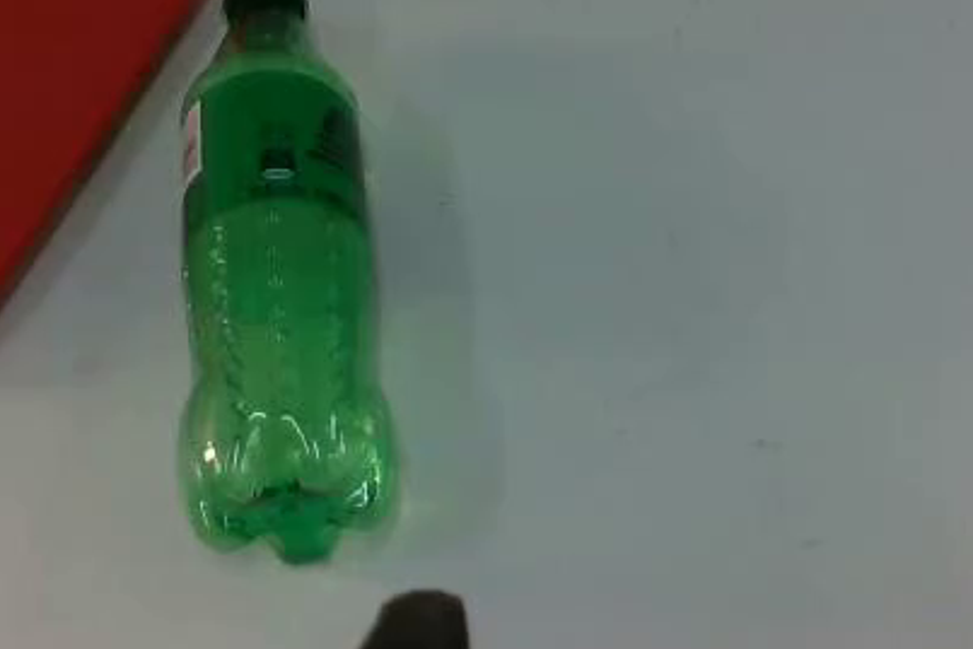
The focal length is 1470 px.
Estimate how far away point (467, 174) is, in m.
0.538
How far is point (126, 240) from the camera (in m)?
0.521
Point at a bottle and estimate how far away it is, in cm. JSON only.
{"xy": [286, 457], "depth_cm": 41.8}
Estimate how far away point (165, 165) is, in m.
0.545
